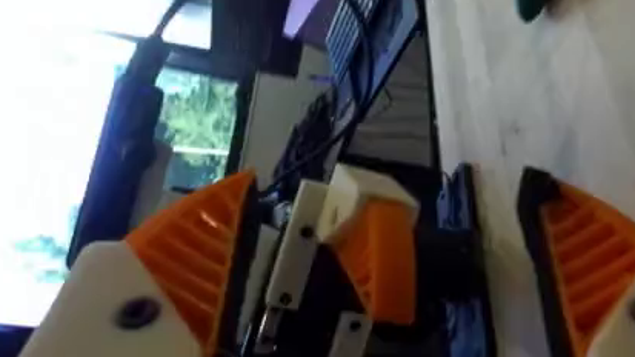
[request] Is point (54, 130) located more distant from the camera compared to point (497, 43)?
A. Yes
B. No
[reply] A
[request] Camera-to-point (60, 157) range?
A. 683 centimeters
B. 85 centimeters
C. 171 centimeters
D. 341 centimeters
[reply] D
[request] what's the gap in depth from point (105, 351) to point (2, 282)
A. 612 centimeters
B. 300 centimeters
[reply] B
[request] Which is further into the scene, point (477, 86) or point (63, 205)?
A. point (63, 205)
B. point (477, 86)
[reply] A
[request] How far apart, point to point, are point (63, 205) and point (105, 351)?
A. 663 centimeters
B. 350 centimeters
[reply] B
